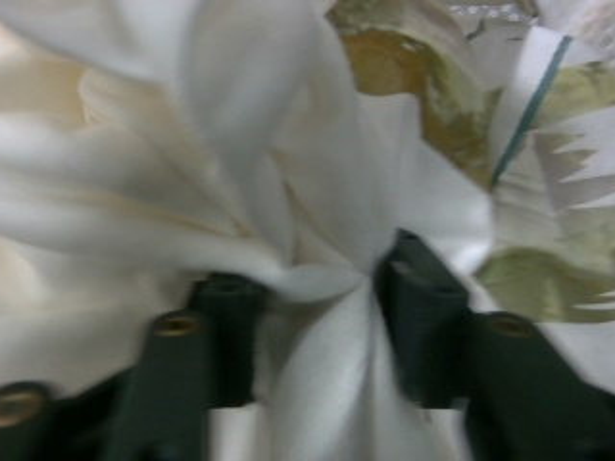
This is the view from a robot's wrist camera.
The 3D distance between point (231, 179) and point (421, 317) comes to 4.5 cm.
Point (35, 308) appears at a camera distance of 9.4 cm.
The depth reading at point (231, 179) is 8.5 cm.
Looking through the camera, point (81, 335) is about 9.3 cm away.
